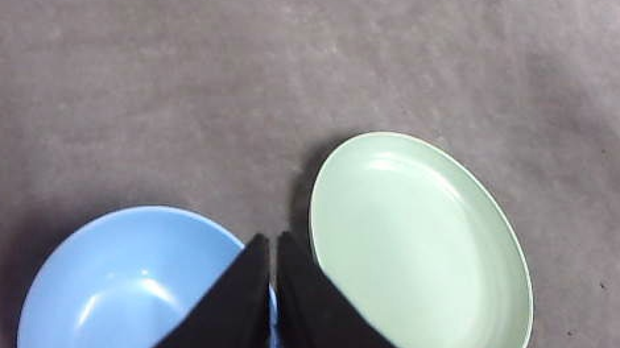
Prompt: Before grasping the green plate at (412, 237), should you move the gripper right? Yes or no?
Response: Yes.

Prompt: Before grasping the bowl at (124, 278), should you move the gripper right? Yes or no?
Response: No.

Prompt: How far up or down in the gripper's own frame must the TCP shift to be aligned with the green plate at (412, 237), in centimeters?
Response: Down by 19.0 centimeters.

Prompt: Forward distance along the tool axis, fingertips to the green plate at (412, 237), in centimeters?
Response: 30.1 centimeters.

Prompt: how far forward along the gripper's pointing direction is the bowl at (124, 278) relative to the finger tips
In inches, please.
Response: 7.6 inches.

